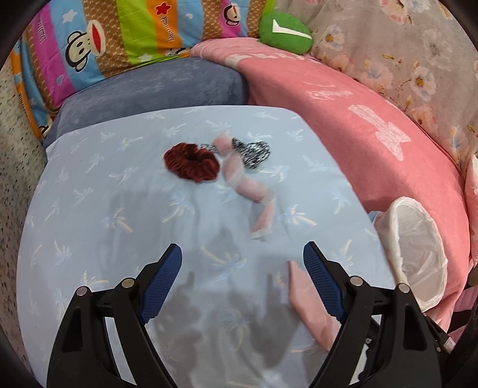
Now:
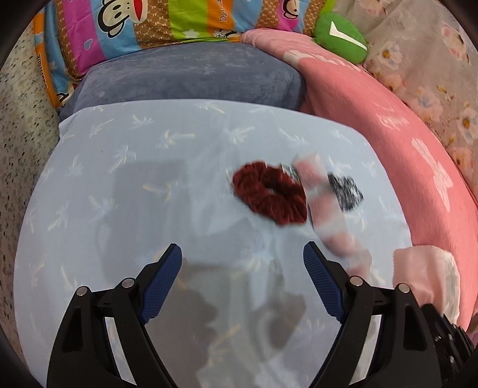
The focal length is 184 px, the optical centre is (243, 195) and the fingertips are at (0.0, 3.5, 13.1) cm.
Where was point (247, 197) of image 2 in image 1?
[172, 167]
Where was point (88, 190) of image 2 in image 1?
[73, 187]
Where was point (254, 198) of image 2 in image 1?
[175, 166]
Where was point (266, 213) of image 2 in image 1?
[186, 176]
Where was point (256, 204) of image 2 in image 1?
[178, 170]
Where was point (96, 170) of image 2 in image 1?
[78, 173]
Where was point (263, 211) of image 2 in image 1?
[184, 174]
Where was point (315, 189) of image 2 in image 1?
[228, 155]
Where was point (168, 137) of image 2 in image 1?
[125, 142]
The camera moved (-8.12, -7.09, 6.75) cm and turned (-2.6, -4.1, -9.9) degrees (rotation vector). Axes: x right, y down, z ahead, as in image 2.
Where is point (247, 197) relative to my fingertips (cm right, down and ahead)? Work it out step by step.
In image 1: (172, 167)
Lens distortion: too large to triangulate
Estimated depth ≈ 19.2 cm
Right of the camera = (x - centre x) * depth / focal length = (247 - 243) * 19.2 / 184 = 0.4 cm
Down from the camera = (y - centre y) * depth / focal length = (197 - 195) * 19.2 / 184 = 0.2 cm
From the fingertips = (right, down, depth) - fingertips = (0.4, 0.2, 19.2) - (0.0, 3.5, 13.1) = (0.4, -3.3, 6.1) cm
Would closing now pinch that exact spot? no
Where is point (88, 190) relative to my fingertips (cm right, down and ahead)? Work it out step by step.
In image 1: (73, 187)
Lens distortion: too large to triangulate
Estimated depth ≈ 17.6 cm
Right of the camera ≈ -20.1 cm
Down from the camera ≈ -0.6 cm
From the fingertips = (right, down, depth) - fingertips = (-20.1, -0.6, 17.6) - (0.0, 3.5, 13.1) = (-20.1, -4.1, 4.5) cm
Would closing now pinch that exact spot? no
